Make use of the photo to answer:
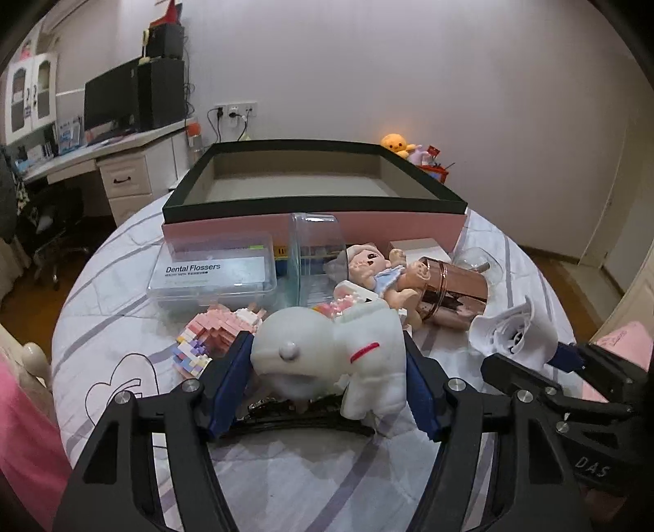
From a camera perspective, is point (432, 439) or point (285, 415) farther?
point (285, 415)

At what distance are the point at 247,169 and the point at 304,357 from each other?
356 millimetres

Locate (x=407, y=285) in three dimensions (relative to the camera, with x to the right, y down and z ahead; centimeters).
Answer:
(5.6, 1.0, 15.5)

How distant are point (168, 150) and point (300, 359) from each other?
127.4 centimetres

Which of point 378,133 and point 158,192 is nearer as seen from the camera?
point 158,192

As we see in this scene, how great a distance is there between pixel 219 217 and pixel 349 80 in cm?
131.5

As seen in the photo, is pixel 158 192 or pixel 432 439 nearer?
pixel 432 439

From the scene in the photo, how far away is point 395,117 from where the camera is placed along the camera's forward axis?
1.175 m

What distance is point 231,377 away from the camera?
82mm

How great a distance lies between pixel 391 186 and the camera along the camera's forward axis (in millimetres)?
366

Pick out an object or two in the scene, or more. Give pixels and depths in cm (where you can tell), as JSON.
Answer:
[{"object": "clear container", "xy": [317, 254]}, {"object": "black clip", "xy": [286, 413], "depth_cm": 11.0}, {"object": "doll", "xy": [380, 270], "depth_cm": 17.1}, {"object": "rose-gold cylinder", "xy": [454, 291], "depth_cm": 15.0}, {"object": "white toy animal", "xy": [331, 352], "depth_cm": 9.3}]

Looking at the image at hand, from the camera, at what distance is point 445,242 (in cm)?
24.0

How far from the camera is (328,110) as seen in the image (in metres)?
1.162

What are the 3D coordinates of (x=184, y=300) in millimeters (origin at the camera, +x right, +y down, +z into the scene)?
(-86, 20, 142)

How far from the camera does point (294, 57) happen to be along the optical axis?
37.83 inches

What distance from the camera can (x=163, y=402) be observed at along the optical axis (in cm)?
6.5

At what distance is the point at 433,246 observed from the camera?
0.720 ft

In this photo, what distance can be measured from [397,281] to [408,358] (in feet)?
0.240
